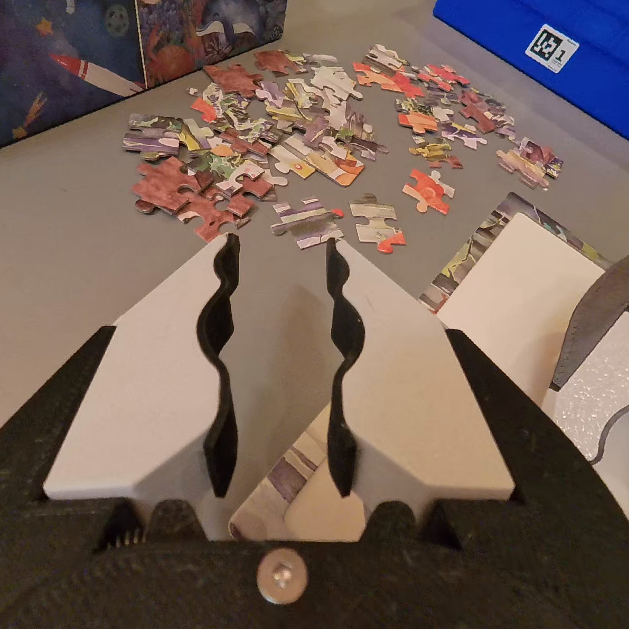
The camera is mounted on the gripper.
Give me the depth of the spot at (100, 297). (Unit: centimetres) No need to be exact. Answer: Approx. 19 cm.
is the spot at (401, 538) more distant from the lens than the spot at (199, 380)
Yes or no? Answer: No.
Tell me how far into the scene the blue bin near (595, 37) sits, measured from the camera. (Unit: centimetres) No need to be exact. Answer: Approx. 40 cm.
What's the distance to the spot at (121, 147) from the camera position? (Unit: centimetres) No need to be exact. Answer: Approx. 23 cm.
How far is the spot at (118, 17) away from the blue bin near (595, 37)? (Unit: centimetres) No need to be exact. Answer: Approx. 43 cm.
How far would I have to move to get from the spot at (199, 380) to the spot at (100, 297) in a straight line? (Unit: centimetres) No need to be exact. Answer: Approx. 13 cm.
